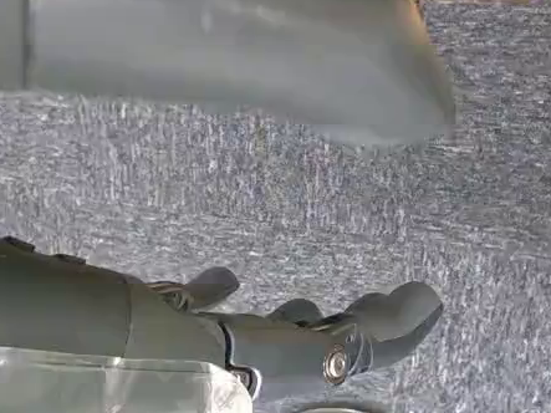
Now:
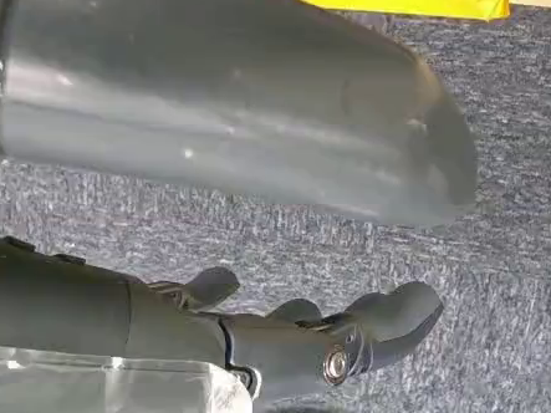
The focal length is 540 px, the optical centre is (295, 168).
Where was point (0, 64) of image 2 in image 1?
moved
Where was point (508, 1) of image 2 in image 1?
out of view
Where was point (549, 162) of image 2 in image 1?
out of view
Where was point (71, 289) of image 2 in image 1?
on the gripper
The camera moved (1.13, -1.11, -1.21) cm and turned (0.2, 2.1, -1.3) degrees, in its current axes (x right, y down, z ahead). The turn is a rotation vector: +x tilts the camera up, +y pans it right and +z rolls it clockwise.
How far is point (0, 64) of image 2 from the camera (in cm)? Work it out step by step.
Same point in image 1: it moved, so can't triangulate
Depth by eye: about 9.9 cm
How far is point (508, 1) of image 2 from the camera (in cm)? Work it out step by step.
Same point in image 1: out of view, so can't triangulate
Depth by eye: about 58.4 cm
